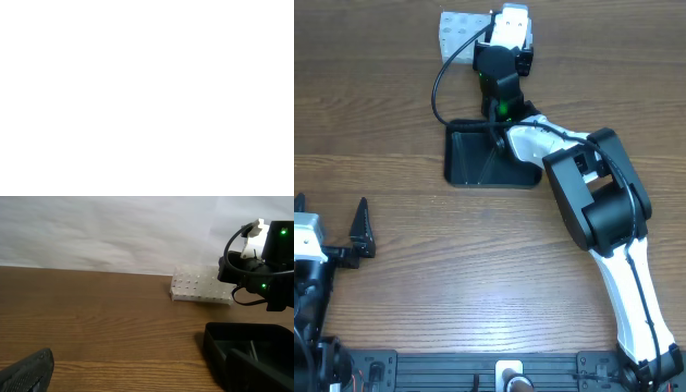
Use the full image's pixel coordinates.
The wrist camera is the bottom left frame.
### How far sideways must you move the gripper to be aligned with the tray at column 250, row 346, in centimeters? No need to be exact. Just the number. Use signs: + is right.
22

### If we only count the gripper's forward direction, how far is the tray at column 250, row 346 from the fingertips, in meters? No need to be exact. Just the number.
0.22

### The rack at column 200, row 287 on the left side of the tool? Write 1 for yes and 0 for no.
0

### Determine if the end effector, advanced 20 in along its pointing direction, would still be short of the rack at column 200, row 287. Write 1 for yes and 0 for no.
0

